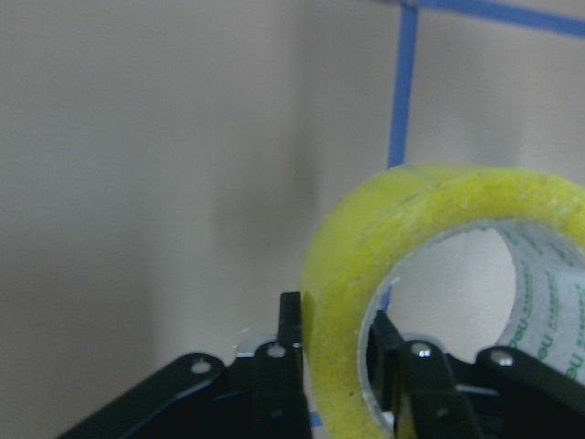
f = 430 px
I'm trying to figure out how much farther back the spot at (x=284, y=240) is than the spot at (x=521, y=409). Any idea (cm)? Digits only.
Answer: 9
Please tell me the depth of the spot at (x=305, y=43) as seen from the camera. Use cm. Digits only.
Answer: 18
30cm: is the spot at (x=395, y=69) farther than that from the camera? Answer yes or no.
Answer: no
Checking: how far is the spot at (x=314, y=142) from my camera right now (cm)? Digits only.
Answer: 19
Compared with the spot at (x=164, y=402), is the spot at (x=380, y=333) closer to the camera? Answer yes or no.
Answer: no
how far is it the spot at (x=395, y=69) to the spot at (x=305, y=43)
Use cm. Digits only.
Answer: 4
